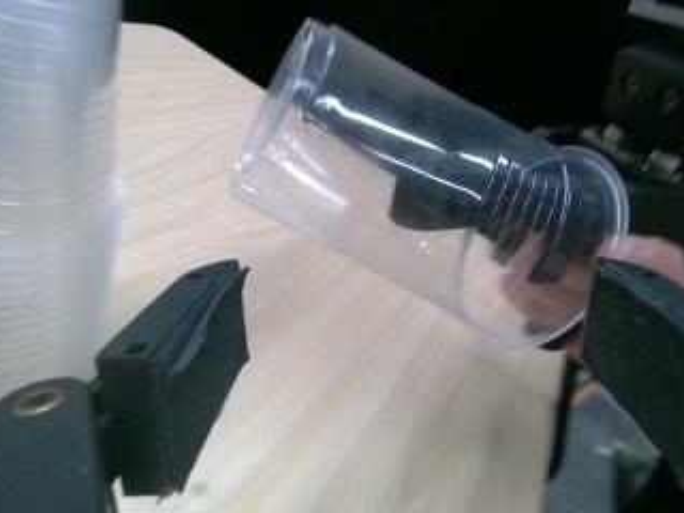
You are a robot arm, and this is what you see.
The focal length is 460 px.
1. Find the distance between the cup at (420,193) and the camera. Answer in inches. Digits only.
4.7
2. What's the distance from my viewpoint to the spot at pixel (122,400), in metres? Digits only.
0.068
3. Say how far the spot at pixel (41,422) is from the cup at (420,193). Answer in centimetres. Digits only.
9.1
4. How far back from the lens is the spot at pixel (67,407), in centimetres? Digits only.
6.5
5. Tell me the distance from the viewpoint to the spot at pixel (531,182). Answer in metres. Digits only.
0.129
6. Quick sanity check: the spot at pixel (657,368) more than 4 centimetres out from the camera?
yes
